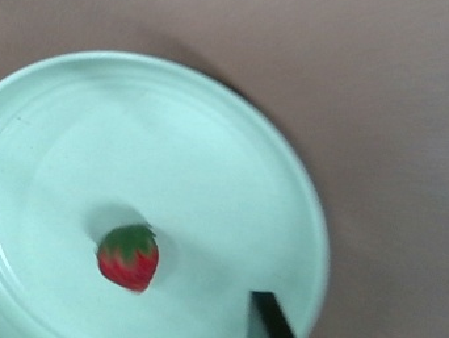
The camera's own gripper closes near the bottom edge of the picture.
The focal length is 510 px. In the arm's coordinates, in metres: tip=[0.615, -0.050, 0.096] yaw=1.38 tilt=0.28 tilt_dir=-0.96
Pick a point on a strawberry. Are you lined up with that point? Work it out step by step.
Strawberry: pixel (126, 253)
Spot straight below the gripper: (170, 202)
Error right in the image ≈ -0.018 m
Error up in the image ≈ -0.021 m
Image right, in the arm's axes = (cos(yaw), sin(yaw)) = (cos(1.38), sin(1.38)) = (0.190, 0.982)
Image up, in the arm's axes = (-sin(yaw), cos(yaw)) = (-0.982, 0.190)
Move = error right × image right + error up × image up = -0.018 × (0.190, 0.982) + (-0.021) × (-0.982, 0.190) = (0.017, -0.022) m
New position = tip + move = (0.615, -0.050) + (0.017, -0.022) = (0.632, -0.072) m
Distance to move = √(0.017² + (-0.022)²) = 0.028 m
Lined up (within 0.02 m)? 0.028 ≥ 0.02, so no
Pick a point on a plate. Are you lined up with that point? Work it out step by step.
Plate: pixel (88, 144)
Spot straight below the gripper: (170, 202)
Error right in the image ≈ -0.040 m
Error up in the image ≈ 0.029 m
Image right, in the arm's axes = (cos(yaw), sin(yaw)) = (cos(1.38), sin(1.38)) = (0.190, 0.982)
Image up, in the arm's axes = (-sin(yaw), cos(yaw)) = (-0.982, 0.190)
Move = error right × image right + error up × image up = -0.040 × (0.190, 0.982) + 0.029 × (-0.982, 0.190) = (-0.036, -0.034) m
New position = tip + move = (0.615, -0.050) + (-0.036, -0.034) = (0.579, -0.084) m
Distance to move = √((-0.036)² + (-0.034)²) = 0.050 m
Lined up (within 0.02 m)? 0.050 ≥ 0.02, so no
